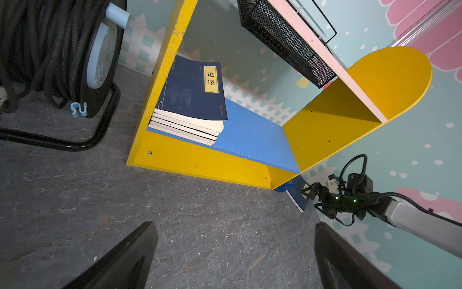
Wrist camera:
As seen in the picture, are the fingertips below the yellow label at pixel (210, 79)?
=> yes
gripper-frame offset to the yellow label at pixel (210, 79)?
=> left 0.052 m, up 0.036 m, forward 0.330 m
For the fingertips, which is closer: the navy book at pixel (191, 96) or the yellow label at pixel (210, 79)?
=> navy book
